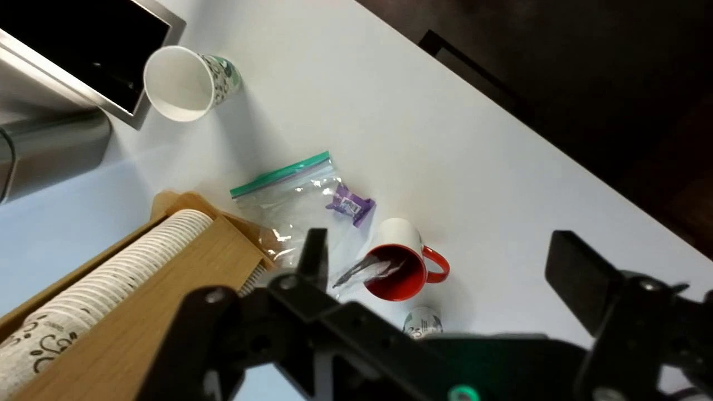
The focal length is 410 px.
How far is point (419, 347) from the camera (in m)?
0.084
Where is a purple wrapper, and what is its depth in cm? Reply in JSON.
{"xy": [351, 205], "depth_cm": 61.7}
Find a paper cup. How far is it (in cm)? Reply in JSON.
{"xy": [423, 322], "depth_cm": 63.8}
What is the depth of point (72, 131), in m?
0.573
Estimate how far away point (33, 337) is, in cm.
35.8
